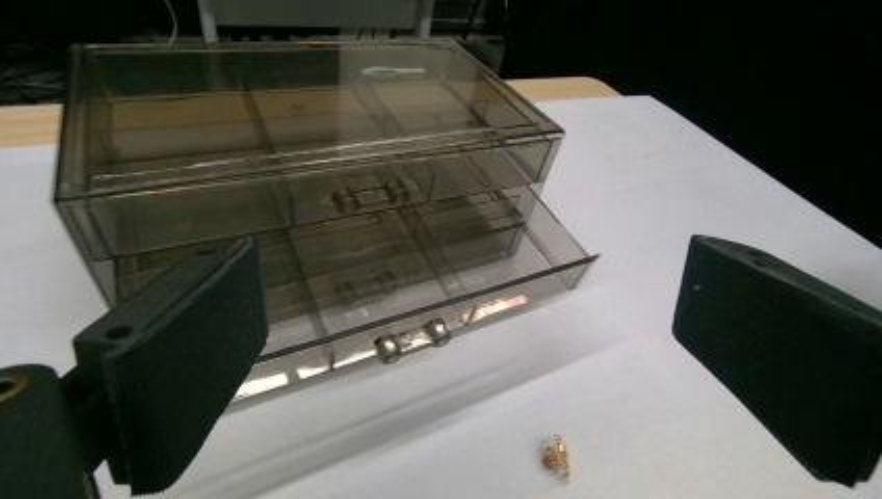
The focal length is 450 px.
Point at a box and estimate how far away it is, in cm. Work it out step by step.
Location: (356, 150)
Opposite edges: (63, 217), (546, 208)
Size in pixels = √((546 − 63)² + (217 − 208)²) = 483 px
Real size ≈ 22.7 cm
Depth = focal length × real size ÷ size in pixels = 450 × 22.7 ÷ 483 = 21.1 cm
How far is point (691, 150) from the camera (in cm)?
49.9
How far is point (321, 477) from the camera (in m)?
0.202
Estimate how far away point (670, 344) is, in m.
0.292
